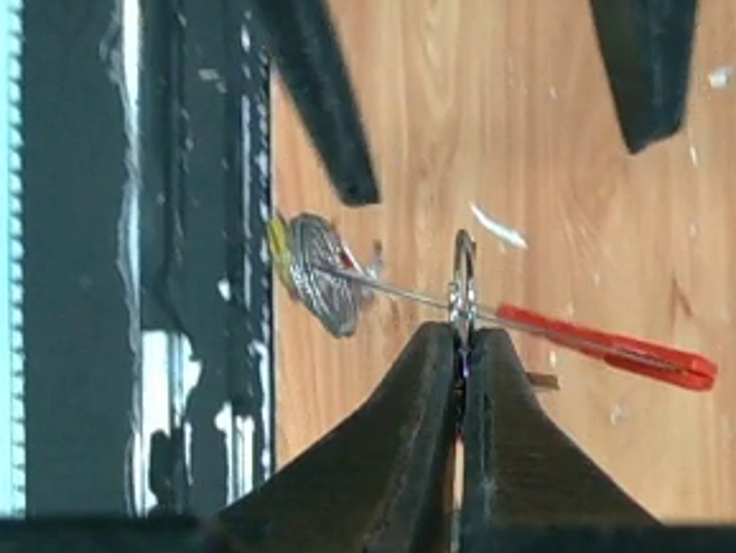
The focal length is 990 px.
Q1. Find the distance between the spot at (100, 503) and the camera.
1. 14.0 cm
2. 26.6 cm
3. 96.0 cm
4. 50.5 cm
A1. 4.

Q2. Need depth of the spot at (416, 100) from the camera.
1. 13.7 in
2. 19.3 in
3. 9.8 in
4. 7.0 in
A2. 2.

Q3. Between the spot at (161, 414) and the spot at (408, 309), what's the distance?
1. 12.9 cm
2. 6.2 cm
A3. 1.

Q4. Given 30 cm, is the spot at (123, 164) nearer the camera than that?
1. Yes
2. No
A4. 2.

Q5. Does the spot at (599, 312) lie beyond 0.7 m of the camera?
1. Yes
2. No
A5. 2.

